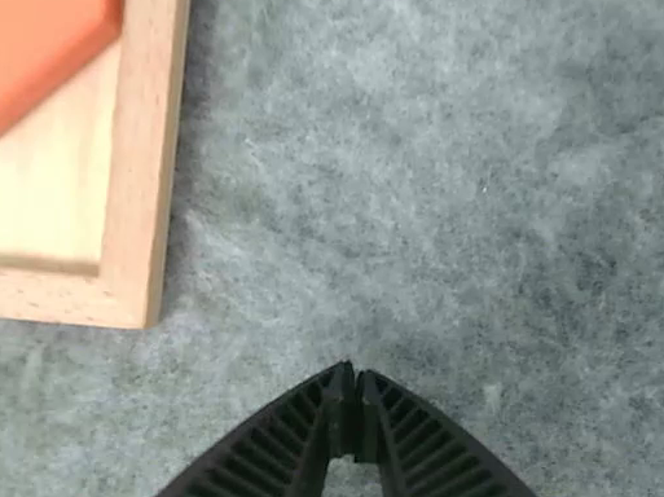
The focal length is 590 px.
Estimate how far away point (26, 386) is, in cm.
12.5
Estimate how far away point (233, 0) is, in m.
0.128
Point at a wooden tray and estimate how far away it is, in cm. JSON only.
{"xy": [70, 190], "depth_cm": 12.2}
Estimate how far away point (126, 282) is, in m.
0.117
